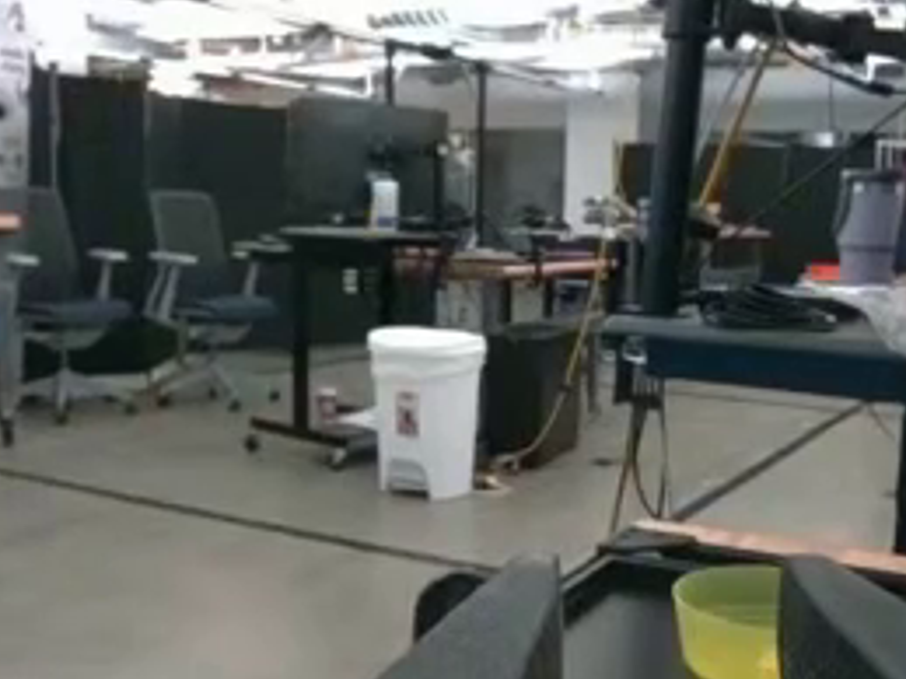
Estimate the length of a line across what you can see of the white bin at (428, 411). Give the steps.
Physical size ~ 39.0 cm
Opposite edges: (372, 413), (477, 413)
Size in the image = 477 - 372 = 105 px
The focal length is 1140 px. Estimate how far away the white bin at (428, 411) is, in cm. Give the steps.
Distance from the camera = focal length * physical size / size in the image = 1140 * 39.0 / 105 = 423.4 cm
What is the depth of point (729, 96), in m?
1.407
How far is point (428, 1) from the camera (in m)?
5.744
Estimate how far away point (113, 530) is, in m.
3.687
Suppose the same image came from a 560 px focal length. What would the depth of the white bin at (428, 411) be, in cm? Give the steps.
Distance from the camera = focal length * physical size / size in the image = 560 * 39.0 / 105 = 208.0 cm
